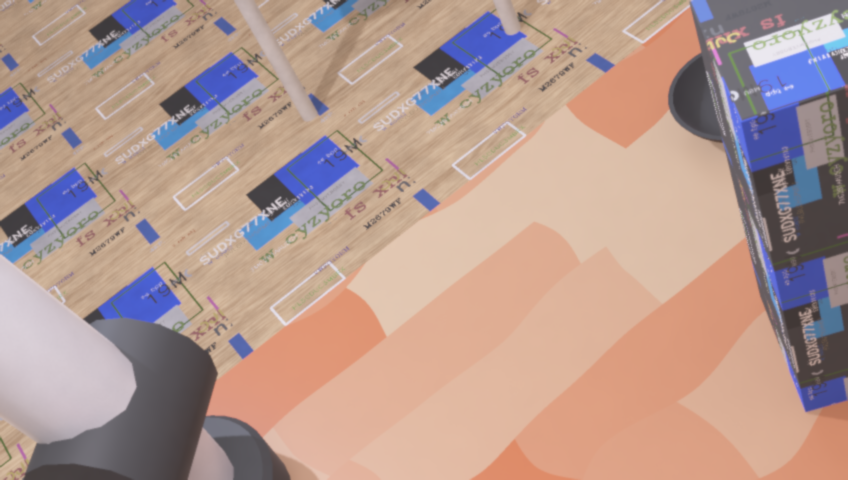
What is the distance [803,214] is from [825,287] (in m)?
0.052

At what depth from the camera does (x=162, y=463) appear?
23.36 inches

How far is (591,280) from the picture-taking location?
717 millimetres

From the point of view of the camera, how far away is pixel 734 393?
0.641 meters

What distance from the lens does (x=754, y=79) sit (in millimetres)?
483

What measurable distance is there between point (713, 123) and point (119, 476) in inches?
15.75

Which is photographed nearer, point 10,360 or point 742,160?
point 742,160

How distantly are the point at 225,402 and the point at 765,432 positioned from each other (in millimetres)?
314

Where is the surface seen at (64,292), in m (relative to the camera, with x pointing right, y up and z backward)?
(-0.603, -0.088, -2.123)

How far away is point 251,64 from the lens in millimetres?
2352

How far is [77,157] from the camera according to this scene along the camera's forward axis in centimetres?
235.2

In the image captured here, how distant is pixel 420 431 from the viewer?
691 millimetres

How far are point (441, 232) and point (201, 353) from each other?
0.200m

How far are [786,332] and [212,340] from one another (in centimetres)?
144.9

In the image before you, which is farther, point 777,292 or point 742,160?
point 777,292

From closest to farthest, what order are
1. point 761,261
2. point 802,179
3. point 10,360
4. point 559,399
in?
point 802,179 → point 10,360 → point 761,261 → point 559,399

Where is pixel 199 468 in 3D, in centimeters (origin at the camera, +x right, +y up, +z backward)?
(-11.3, -11.5, -63.8)

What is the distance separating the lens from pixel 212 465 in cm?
64.8

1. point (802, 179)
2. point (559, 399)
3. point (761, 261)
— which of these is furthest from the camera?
point (559, 399)

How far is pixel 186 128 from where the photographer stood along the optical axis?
229.5 cm

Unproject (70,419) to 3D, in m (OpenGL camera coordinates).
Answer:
(-0.162, -0.082, -0.579)

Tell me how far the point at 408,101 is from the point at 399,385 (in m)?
1.454

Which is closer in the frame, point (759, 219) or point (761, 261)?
point (759, 219)
